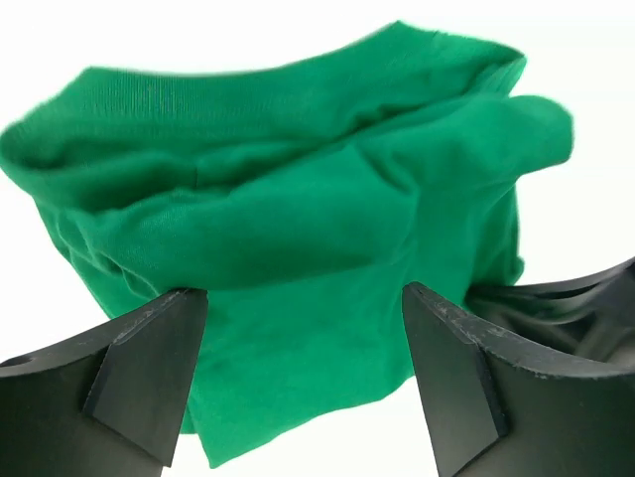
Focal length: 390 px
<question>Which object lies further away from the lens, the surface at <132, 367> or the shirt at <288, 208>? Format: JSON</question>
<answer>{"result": "shirt at <288, 208>"}</answer>
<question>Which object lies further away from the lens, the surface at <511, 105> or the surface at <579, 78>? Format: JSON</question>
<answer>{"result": "surface at <579, 78>"}</answer>
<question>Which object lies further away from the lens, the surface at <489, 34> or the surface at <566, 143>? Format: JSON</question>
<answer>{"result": "surface at <489, 34>"}</answer>
